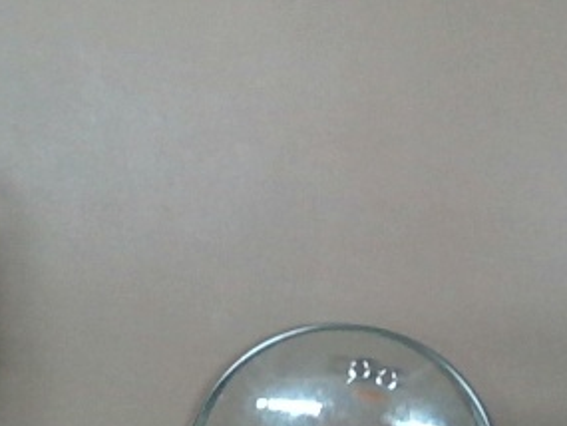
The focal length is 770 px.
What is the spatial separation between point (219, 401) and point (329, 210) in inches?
6.72

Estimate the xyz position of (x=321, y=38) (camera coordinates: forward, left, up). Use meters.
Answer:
(0.599, -0.029, 0.132)

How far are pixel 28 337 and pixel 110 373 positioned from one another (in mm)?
71

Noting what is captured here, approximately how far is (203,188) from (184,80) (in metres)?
0.084

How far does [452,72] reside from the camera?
1.936ft

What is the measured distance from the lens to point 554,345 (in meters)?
0.576

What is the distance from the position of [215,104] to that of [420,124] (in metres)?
0.158

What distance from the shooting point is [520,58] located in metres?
0.587

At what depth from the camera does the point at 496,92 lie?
23.11 inches

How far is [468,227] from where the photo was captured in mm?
585

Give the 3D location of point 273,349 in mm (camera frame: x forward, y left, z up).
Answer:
(592, 7, -106)

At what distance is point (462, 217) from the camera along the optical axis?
585mm

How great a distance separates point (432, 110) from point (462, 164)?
4.7 centimetres

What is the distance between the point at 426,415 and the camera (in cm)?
58.1

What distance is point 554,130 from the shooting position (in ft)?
1.912

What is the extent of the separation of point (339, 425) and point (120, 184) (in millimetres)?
252

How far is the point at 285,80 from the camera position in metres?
0.599

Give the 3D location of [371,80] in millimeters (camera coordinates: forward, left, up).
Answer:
(595, -67, 100)
